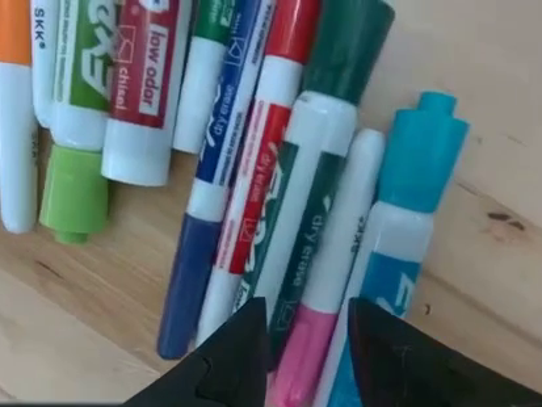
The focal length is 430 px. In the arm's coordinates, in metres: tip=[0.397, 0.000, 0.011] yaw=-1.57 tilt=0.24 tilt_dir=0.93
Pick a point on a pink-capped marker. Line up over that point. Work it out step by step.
Pink-capped marker: at (293, 387)
Spot straight below the gripper: (311, 296)
Offset right in the image ≈ -0.004 m
Offset up in the image ≈ -0.028 m
Image right, in the arm's axes = (cos(yaw), sin(yaw)) = (cos(-1.57), sin(-1.57)) = (0.001, -1.000)
Image up, in the arm's axes = (-sin(yaw), cos(yaw)) = (1.000, 0.001)
Move = offset right · image right + offset up · image up = -0.004 · (0.001, -1.000) + (-0.028) · (1.000, 0.001) = (-0.028, 0.004) m
New position = tip + move = (0.397, 0.000) + (-0.028, 0.004) = (0.369, 0.004) m
Distance to move = √((-0.028)² + 0.004²) = 0.028 m
Lined up before moving (within 0.02 m)? 0.028 ≥ 0.02, so no
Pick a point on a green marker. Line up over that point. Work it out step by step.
Green marker: at (74, 205)
Spot straight below the gripper: (311, 296)
Offset right in the image ≈ -0.069 m
Offset up in the image ≈ 0.023 m
Image right, in the arm's axes = (cos(yaw), sin(yaw)) = (cos(-1.57), sin(-1.57)) = (0.001, -1.000)
Image up, in the arm's axes = (-sin(yaw), cos(yaw)) = (1.000, 0.001)
Move = offset right · image right + offset up · image up = -0.069 · (0.001, -1.000) + 0.023 · (1.000, 0.001) = (0.023, 0.069) m
New position = tip + move = (0.397, 0.000) + (0.023, 0.069) = (0.420, 0.069) m
Distance to move = √(0.023² + 0.069²) = 0.073 m
Lined up before moving (within 0.02 m)? 0.073 ≥ 0.02, so no
